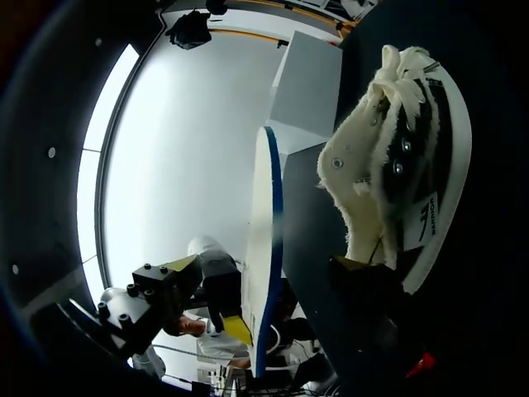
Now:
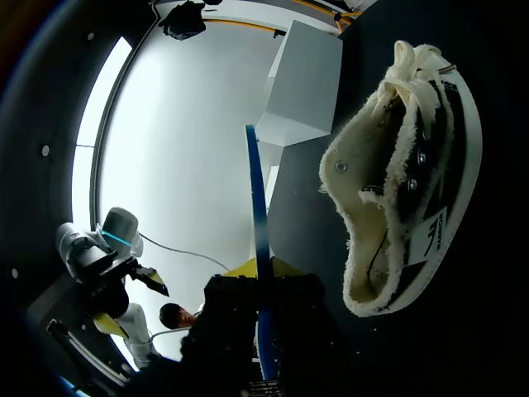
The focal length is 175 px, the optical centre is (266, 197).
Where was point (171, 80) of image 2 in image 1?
[177, 89]
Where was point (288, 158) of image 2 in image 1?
[291, 165]
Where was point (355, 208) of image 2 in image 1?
[351, 201]
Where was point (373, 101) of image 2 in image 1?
[364, 102]
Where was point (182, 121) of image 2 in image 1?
[188, 130]
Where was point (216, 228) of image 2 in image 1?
[221, 236]
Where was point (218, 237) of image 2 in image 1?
[222, 245]
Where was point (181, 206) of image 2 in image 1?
[186, 213]
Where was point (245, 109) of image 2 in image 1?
[250, 119]
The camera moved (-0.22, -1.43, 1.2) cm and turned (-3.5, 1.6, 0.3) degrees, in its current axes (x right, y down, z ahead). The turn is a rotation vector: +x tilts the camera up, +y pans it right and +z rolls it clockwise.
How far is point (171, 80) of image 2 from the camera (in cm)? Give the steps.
Same point in image 1: (177, 89)
Lens distortion: too large to triangulate
Depth ~ 123.7 cm
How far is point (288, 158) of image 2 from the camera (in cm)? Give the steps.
Same point in image 1: (291, 165)
Lens distortion: small
With the camera's turn undone = (291, 165) rotated by (3.5, -1.6, -0.3) degrees = (286, 154)
Disparity in y = 154 - 158 = -4 px, too small to triangulate
Depth ~ 60.0 cm
